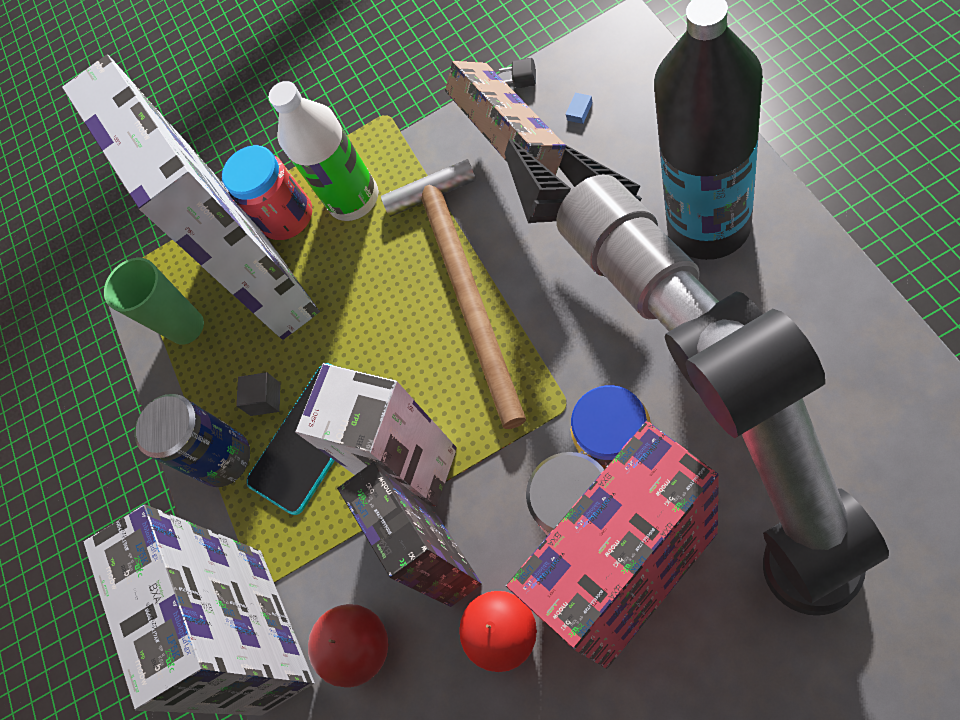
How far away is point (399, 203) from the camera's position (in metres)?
1.018

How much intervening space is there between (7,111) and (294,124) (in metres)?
1.689

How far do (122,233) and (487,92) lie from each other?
4.286 ft

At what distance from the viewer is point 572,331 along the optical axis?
0.931 m

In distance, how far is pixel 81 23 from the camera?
2281mm

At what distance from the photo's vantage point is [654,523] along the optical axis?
2.050 feet

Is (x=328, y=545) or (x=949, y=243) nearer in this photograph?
(x=328, y=545)

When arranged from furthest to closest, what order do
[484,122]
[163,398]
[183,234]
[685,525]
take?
[484,122] → [163,398] → [183,234] → [685,525]

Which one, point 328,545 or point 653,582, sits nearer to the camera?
point 653,582

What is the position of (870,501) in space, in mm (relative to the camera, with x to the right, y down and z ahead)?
(353, 128, 796)

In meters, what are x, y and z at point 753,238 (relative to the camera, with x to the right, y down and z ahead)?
(0.286, -0.127, 0.922)

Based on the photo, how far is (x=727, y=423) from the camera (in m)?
0.598

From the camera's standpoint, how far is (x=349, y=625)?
80.1 cm

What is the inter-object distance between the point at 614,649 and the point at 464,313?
0.376 meters

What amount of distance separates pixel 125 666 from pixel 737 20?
5.421ft

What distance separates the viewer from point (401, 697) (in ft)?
2.721

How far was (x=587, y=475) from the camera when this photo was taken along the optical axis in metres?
0.755

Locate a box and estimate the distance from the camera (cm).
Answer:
[501, 113], 91.3 cm
